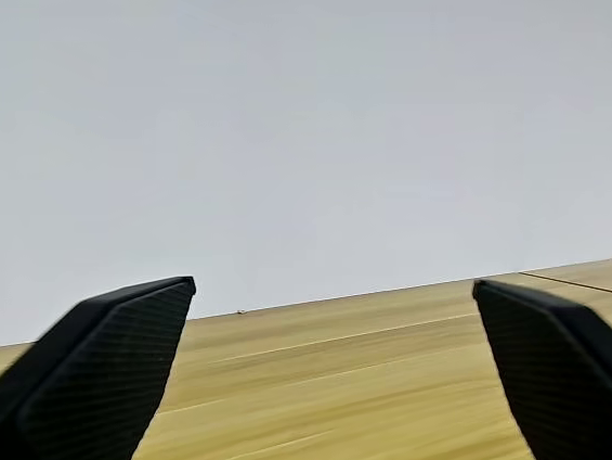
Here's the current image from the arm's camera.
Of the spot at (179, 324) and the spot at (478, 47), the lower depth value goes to the spot at (179, 324).
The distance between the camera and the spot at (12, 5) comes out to 592 millimeters.
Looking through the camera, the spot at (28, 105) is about 621 millimeters away.
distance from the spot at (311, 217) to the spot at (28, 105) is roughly 564 millimeters
